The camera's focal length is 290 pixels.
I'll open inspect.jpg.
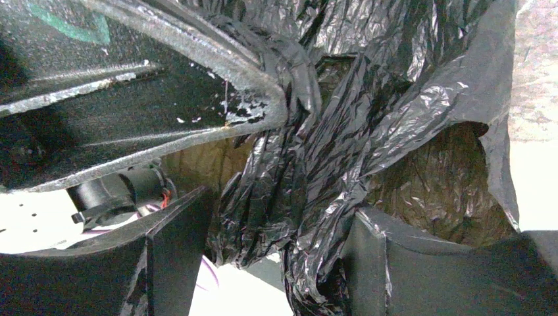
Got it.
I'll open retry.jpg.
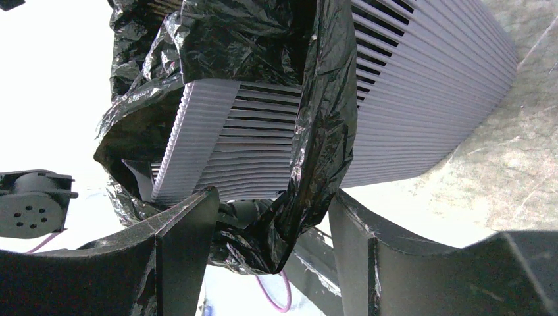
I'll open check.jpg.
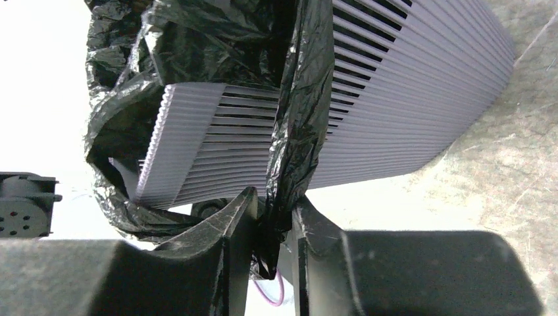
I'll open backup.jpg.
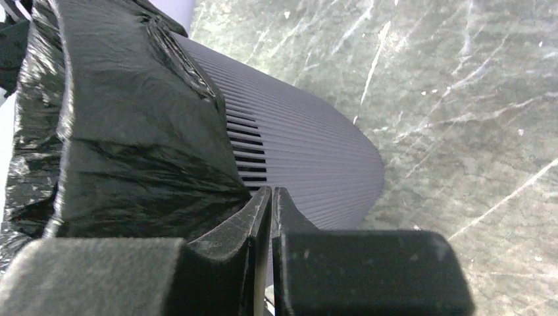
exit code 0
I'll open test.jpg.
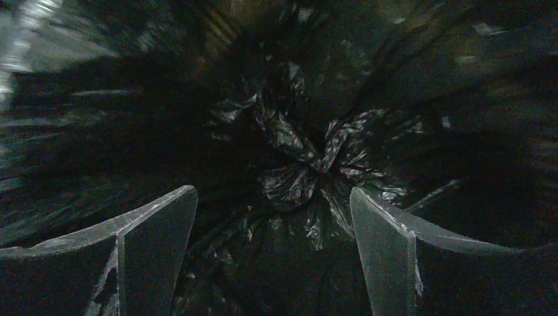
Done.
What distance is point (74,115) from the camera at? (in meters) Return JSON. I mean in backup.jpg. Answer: {"result_m": 0.106}
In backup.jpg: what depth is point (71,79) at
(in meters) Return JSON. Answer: {"result_m": 0.110}
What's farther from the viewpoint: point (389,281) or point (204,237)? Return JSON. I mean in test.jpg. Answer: {"result": "point (204,237)"}
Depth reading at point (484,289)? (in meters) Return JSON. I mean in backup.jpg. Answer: {"result_m": 0.261}
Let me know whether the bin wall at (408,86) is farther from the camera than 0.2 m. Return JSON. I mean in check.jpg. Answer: {"result": false}
